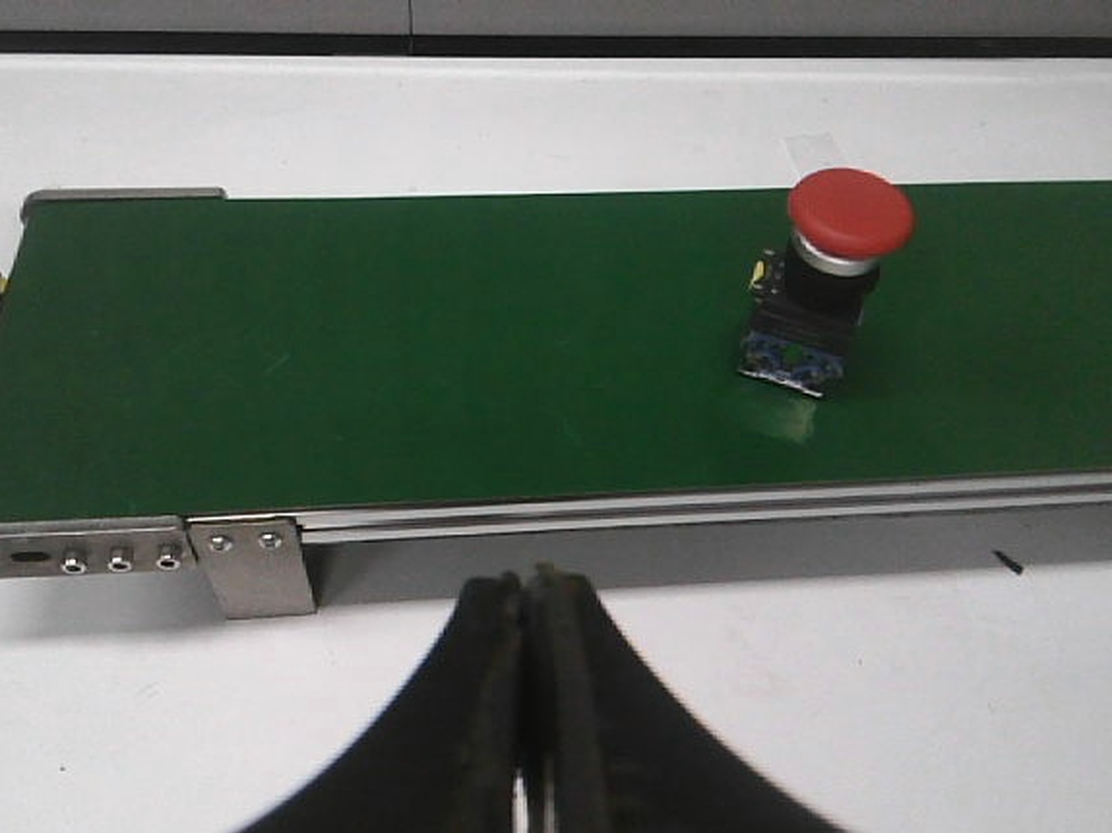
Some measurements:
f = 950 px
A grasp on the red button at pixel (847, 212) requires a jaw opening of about 39mm.
